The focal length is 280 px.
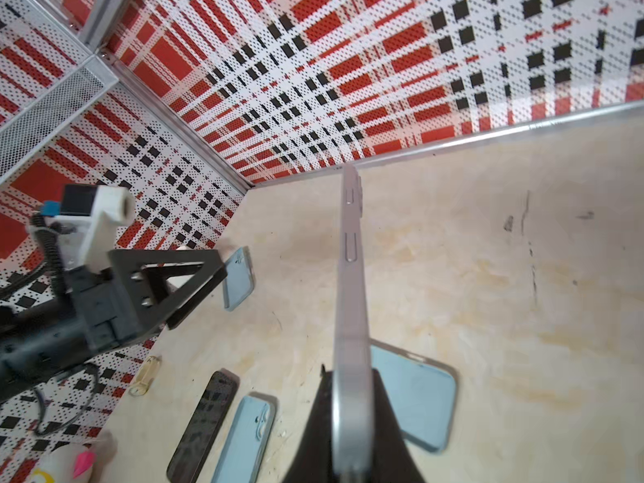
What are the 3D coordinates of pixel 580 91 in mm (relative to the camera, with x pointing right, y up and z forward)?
(374, 204, 355)

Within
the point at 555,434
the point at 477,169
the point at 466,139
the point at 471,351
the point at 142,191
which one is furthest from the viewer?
the point at 142,191

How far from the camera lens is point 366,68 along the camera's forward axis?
18.54 inches

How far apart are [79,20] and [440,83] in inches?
29.01

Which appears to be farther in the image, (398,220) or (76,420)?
(76,420)

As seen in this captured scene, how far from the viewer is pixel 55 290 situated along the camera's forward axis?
0.789 feet

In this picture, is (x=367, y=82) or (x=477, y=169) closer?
(x=477, y=169)

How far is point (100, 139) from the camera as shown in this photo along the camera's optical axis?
0.697 metres

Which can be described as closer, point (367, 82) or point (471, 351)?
point (471, 351)

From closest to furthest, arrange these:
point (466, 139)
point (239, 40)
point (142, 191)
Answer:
1. point (466, 139)
2. point (239, 40)
3. point (142, 191)

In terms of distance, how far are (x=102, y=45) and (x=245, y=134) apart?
1.040 feet

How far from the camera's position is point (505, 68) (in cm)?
38.1

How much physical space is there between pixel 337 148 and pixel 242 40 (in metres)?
0.272

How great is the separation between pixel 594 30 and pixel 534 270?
0.296 metres

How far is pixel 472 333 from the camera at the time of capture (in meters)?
0.290

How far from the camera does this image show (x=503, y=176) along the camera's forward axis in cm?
36.4

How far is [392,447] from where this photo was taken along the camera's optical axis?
0.062 m

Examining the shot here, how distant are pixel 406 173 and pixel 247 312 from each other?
39.5cm

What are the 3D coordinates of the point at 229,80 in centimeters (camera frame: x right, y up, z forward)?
(-19.8, 32.8, 61.7)

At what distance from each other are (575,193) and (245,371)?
1.734 ft

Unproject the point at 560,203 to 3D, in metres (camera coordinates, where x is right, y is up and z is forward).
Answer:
(0.285, 0.042, 0.299)

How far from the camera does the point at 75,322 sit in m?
0.238

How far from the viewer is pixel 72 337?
237 mm
